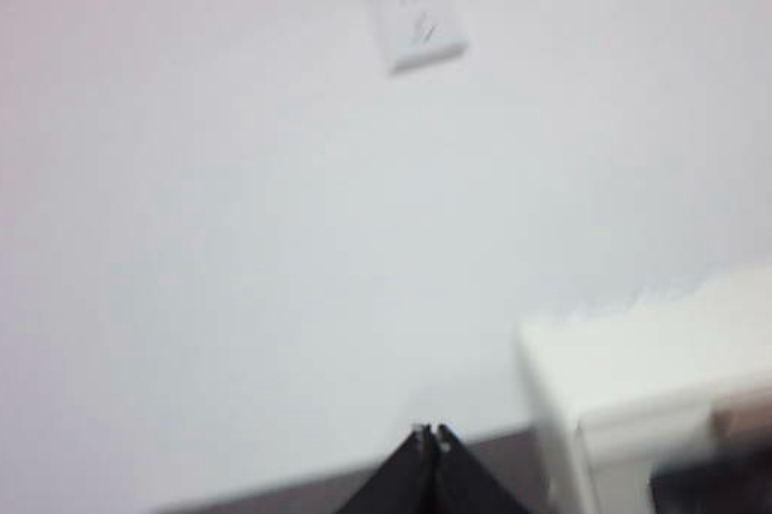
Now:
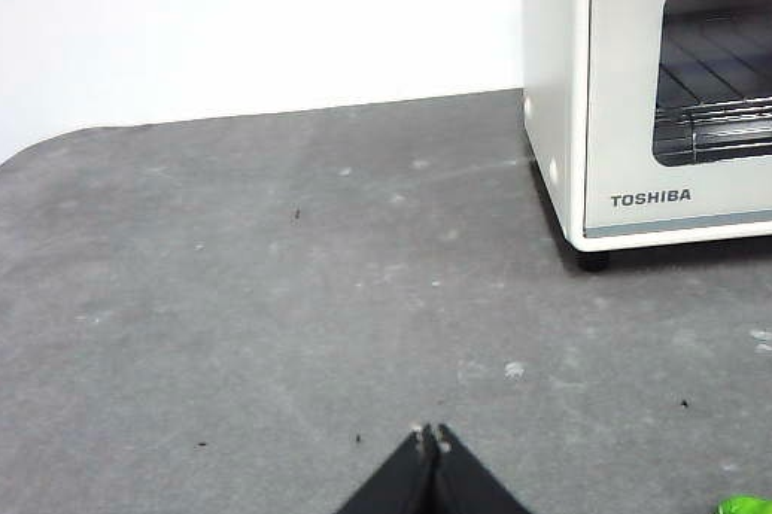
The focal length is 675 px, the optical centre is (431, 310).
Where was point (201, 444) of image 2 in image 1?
out of view
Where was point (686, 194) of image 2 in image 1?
out of view
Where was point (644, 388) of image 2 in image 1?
out of view
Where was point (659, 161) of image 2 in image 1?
out of view
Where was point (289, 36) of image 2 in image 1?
[336, 409]
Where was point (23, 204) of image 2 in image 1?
out of view
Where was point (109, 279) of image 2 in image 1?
out of view
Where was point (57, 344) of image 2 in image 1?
out of view
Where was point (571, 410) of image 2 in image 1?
out of view
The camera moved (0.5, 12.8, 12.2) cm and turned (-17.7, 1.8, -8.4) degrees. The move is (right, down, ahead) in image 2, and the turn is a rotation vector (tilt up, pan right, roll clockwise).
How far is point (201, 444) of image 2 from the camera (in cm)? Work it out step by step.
In image 1: out of view, so can't triangulate
Depth by eye ≈ 31.4 cm
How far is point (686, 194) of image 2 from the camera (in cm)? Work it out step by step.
In image 1: out of view, so can't triangulate
Depth by eye ≈ 35.5 cm
